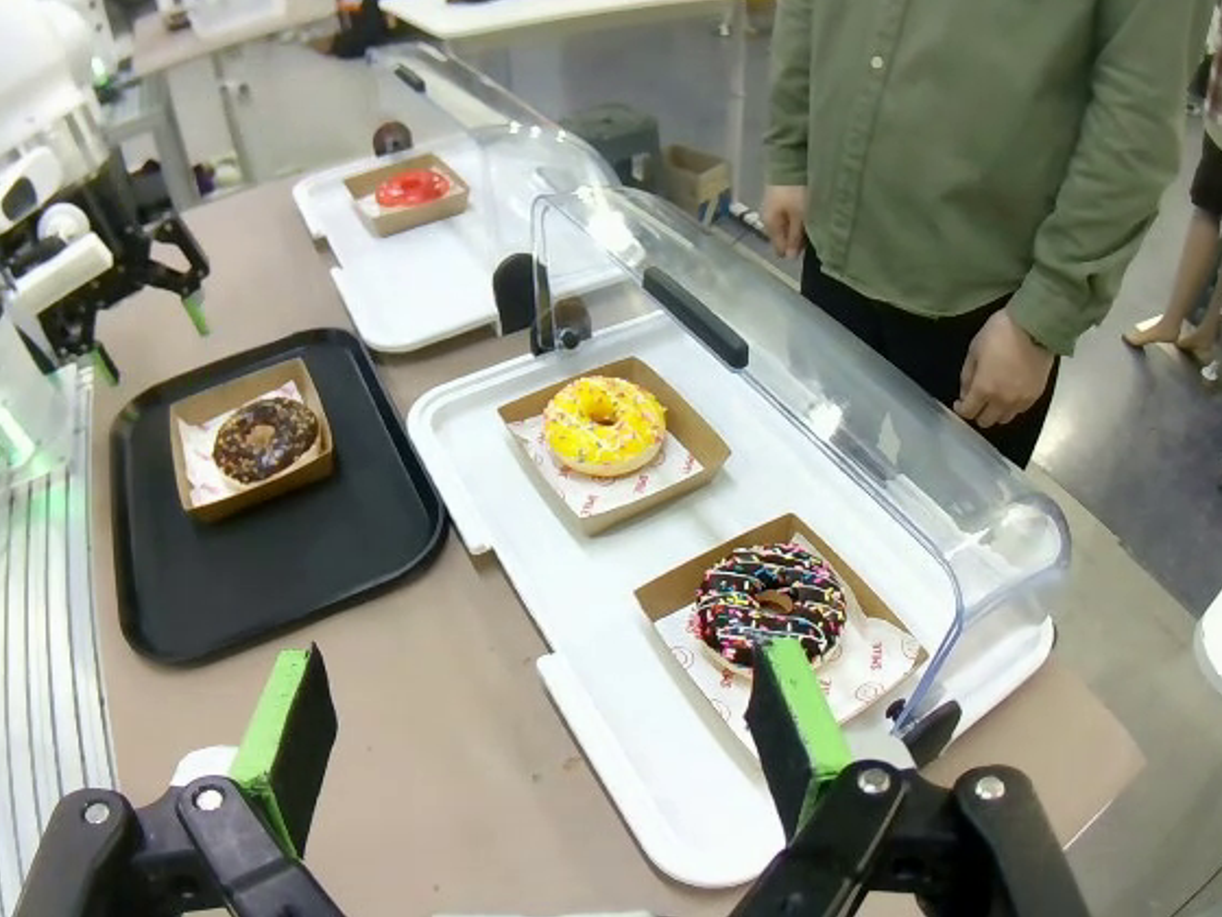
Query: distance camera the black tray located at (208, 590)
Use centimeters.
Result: About 53.7 centimeters.
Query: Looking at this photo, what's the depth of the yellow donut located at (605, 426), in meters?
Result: About 0.611 meters from the camera.
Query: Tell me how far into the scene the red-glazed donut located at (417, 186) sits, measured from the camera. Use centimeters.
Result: Close to 94.6 centimeters.
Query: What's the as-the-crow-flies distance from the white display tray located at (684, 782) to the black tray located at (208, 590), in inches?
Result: The distance is about 14.6 inches.
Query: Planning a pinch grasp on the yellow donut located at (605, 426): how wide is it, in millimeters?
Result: Close to 90 millimeters.
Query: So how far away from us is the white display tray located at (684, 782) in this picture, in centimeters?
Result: 41.7 centimeters or so.
